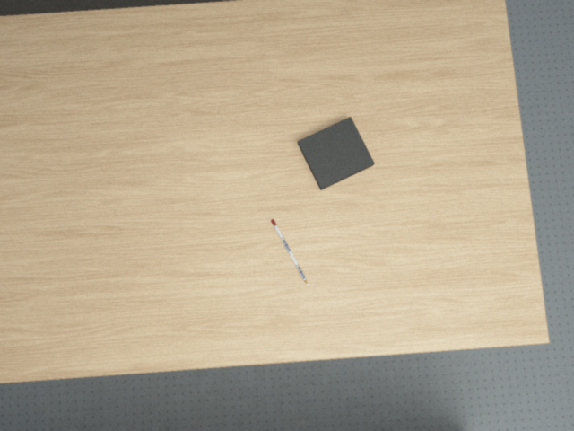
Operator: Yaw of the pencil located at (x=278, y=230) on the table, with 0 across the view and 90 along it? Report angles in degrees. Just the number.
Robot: 61
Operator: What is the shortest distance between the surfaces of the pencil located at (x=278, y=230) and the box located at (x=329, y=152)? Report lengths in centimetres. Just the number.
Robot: 10.7
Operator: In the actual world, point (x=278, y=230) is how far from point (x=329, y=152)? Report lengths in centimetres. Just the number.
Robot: 18.0
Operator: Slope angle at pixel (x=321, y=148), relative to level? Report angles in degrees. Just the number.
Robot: 0
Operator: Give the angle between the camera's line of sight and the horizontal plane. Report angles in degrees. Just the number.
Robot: 82
